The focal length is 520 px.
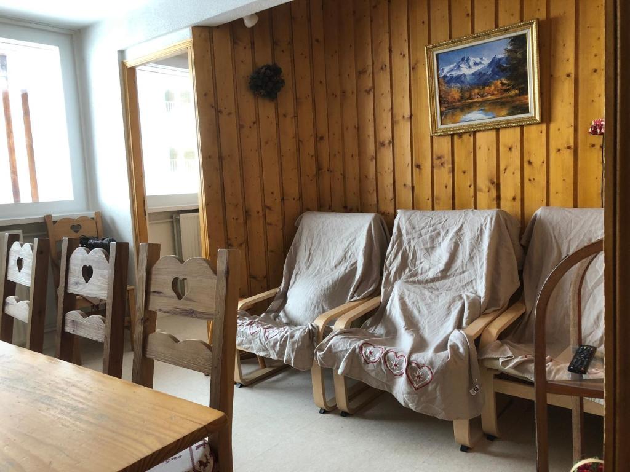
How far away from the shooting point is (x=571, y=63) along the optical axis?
263cm

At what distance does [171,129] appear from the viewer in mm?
4695

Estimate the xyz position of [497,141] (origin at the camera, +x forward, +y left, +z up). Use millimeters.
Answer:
(2947, -1030, 533)

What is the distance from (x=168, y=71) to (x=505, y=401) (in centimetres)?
375

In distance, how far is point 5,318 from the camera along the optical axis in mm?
1955

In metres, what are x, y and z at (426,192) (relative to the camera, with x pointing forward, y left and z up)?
(3.26, -0.70, 0.27)

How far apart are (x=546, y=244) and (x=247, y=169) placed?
1.83m

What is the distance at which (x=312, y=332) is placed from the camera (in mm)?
2631

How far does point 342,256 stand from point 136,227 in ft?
5.07

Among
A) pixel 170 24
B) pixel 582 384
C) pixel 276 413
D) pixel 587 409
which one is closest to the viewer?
pixel 582 384

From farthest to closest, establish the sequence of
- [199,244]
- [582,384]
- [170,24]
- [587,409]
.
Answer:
[199,244]
[170,24]
[587,409]
[582,384]

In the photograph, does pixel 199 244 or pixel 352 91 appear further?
pixel 199 244

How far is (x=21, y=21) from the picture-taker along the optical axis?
11.9 ft

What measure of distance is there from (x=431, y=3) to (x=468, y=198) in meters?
1.17

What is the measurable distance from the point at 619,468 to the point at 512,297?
2.30m

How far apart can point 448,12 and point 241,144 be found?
147 cm

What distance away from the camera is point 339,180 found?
3.68 meters

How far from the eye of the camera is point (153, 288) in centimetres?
148

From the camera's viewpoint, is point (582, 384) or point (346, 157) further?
point (346, 157)

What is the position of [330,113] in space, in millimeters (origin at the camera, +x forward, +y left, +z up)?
(3648, -105, 858)

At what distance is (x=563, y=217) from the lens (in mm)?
2570

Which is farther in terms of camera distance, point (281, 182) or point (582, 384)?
point (281, 182)

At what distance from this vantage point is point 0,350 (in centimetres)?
149
